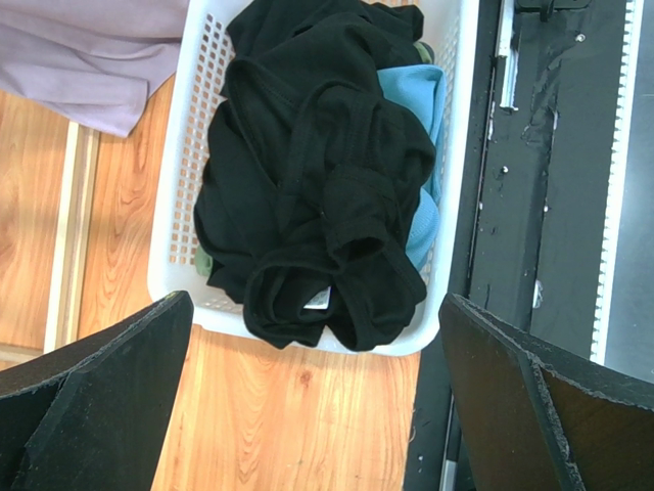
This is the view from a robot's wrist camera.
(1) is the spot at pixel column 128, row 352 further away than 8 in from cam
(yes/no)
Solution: no
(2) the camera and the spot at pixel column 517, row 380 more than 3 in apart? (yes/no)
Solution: yes
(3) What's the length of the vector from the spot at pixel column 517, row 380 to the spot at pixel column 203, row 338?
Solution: roughly 17.8 in
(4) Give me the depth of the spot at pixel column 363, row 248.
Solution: roughly 11.9 in
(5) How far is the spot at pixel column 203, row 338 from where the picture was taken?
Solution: roughly 19.6 in
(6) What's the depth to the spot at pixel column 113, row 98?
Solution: roughly 20.1 in
